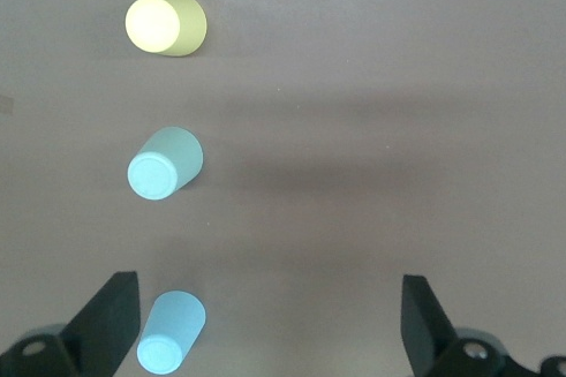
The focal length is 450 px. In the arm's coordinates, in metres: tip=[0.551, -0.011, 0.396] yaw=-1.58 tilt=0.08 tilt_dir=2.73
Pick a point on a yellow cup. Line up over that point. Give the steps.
Yellow cup: at (165, 23)
Where the gripper would land: (302, 110)
Error right in the image ≈ -0.137 m
Error up in the image ≈ 0.106 m
Image right, in the arm's axes = (cos(yaw), sin(yaw)) = (cos(-1.58), sin(-1.58)) = (-0.009, -1.000)
Image up, in the arm's axes = (-sin(yaw), cos(yaw)) = (1.000, -0.009)
Move = error right × image right + error up × image up = -0.137 × (-0.009, -1.000) + 0.106 × (1.000, -0.009) = (0.107, 0.136) m
Goal = tip + move = (0.551, -0.011) + (0.107, 0.136) = (0.658, 0.125) m
Distance to move = √(0.107² + 0.136²) = 0.173 m
Lined up before the move (within 0.02 m)? 0.173 ≥ 0.02, so no
